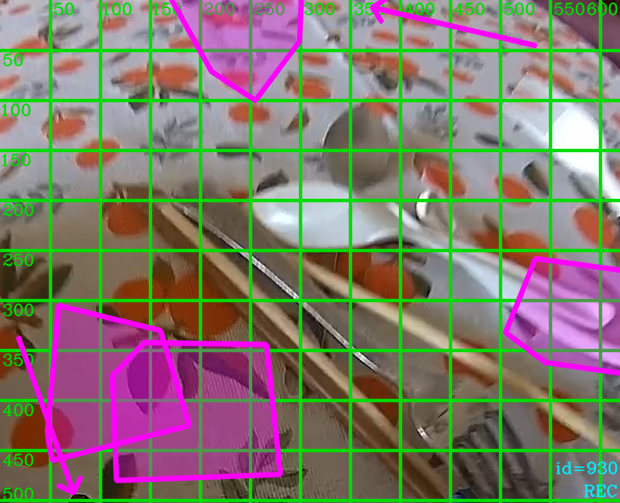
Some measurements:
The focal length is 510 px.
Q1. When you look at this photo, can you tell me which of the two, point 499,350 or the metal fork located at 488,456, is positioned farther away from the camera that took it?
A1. Point 499,350

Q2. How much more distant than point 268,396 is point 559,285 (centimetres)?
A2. 5 centimeters

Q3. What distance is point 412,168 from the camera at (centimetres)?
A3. 23 centimeters

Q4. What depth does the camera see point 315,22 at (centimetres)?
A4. 34 centimeters

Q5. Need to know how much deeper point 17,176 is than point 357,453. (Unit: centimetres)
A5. 7 centimeters

